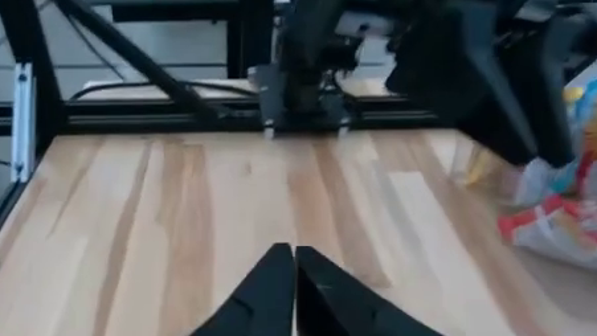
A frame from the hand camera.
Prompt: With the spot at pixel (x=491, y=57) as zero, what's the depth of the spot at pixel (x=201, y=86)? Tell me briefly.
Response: The gap is 52.8 centimetres.

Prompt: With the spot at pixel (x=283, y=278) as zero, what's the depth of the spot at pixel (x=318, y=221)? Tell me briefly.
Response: The gap is 40.4 centimetres.

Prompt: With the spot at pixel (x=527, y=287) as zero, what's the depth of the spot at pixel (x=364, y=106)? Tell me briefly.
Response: The gap is 25.6 centimetres.

